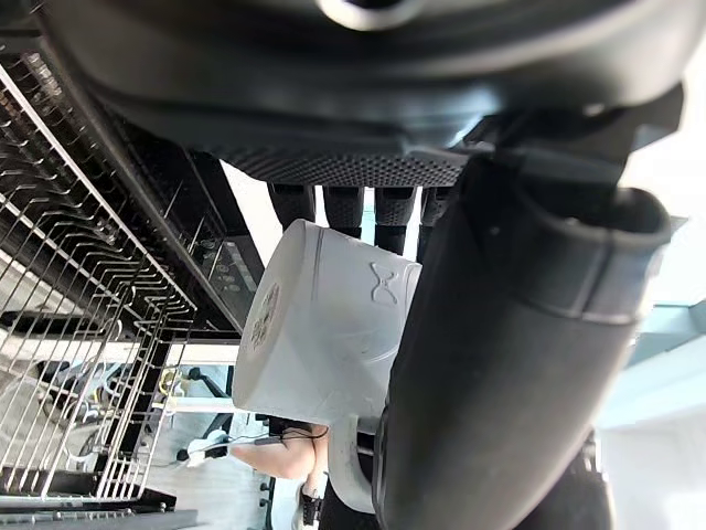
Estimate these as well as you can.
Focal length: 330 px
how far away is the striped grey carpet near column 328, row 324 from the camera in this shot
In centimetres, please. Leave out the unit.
Not found.
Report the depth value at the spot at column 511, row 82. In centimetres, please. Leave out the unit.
4.1
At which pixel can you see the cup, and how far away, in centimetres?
column 328, row 330, 10.0 cm
